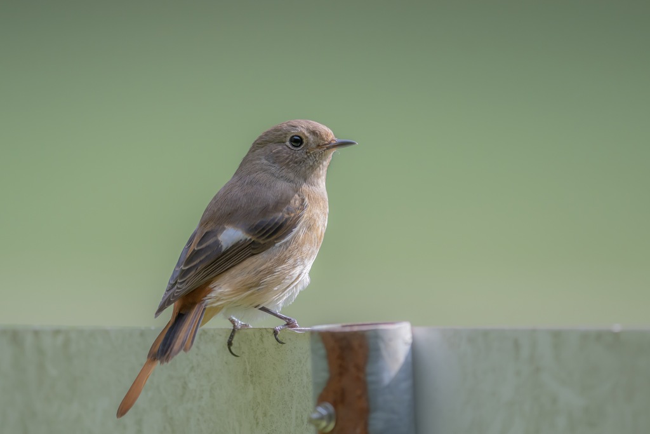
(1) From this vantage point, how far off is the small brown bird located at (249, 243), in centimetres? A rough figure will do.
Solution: 44 cm
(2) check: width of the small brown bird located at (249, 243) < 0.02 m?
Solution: Nope
